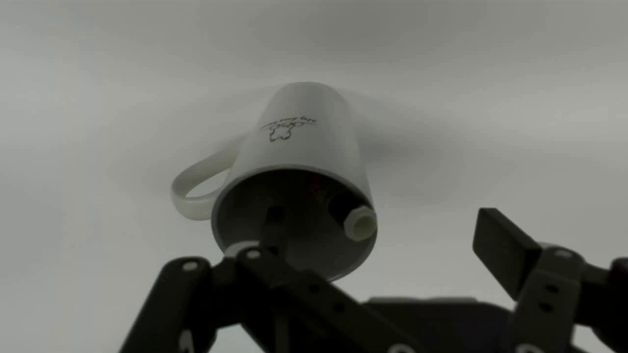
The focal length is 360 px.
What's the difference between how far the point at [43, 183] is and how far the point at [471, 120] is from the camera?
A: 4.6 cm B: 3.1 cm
A
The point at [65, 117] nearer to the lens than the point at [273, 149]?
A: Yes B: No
B
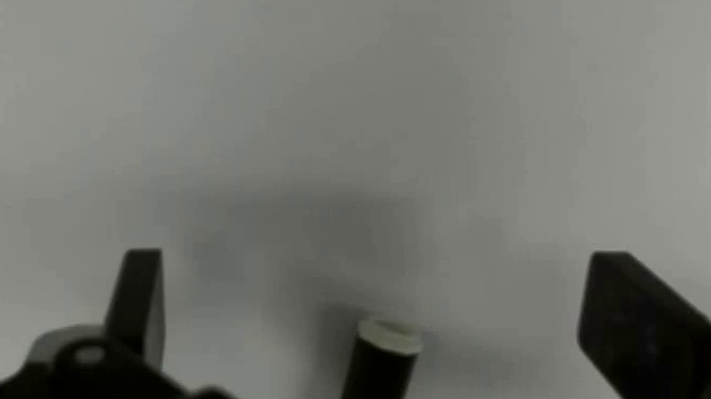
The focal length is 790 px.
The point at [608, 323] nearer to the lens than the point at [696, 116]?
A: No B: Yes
B
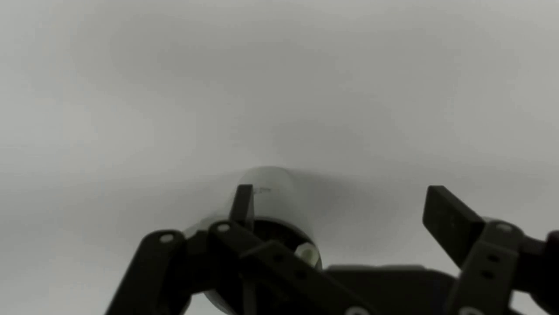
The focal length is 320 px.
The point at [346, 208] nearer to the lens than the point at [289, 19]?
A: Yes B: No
B
